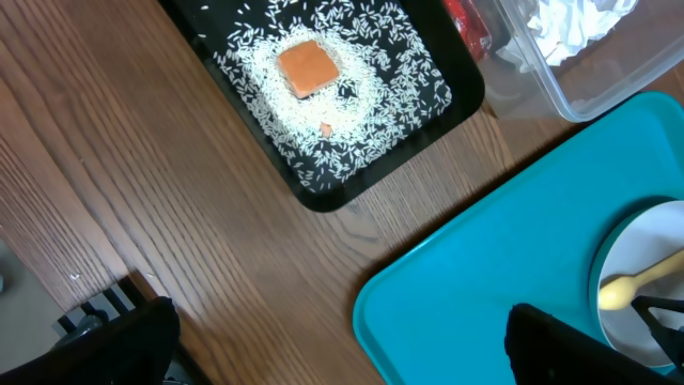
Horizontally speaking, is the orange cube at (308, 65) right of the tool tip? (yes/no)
No
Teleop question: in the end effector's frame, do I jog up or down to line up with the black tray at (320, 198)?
Down
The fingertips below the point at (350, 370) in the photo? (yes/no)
No
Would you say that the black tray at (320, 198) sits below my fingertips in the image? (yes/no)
No
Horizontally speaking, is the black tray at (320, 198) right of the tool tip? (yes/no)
No
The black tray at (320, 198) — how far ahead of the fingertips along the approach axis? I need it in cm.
21.2 cm
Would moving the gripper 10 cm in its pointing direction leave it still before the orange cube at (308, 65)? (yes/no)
Yes
